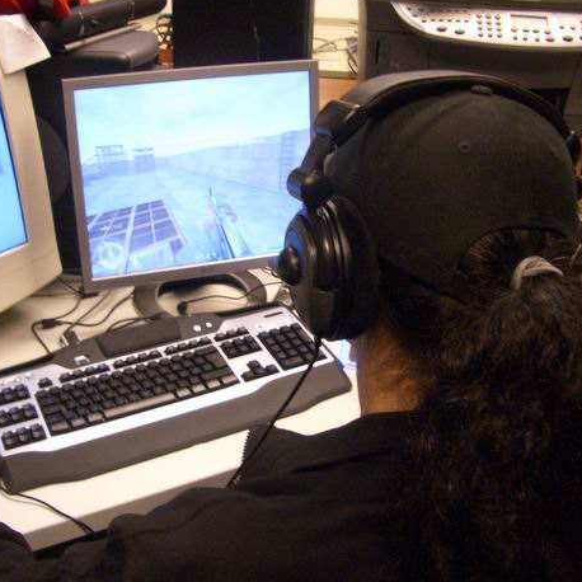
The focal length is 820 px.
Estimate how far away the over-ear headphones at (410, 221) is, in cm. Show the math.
Edge pixels: (287, 190), (580, 190)
Real size ≈ 21.5 cm
Apparent size = 580 − 287 = 293 px
Distance = focal length × real size ÷ apparent size = 820 × 21.5 ÷ 293 = 60.2 cm
